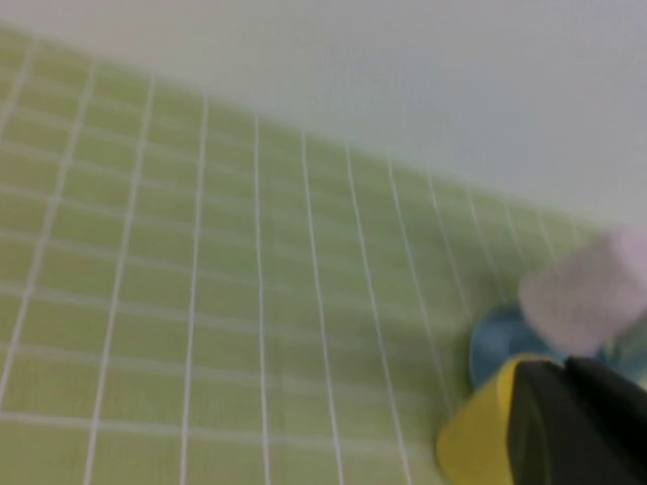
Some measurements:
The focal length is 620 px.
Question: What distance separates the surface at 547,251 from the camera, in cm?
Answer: 69.9

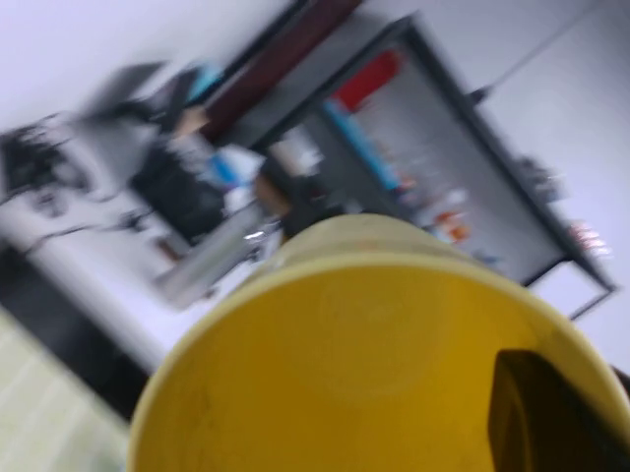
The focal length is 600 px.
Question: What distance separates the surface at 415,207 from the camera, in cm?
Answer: 231.5

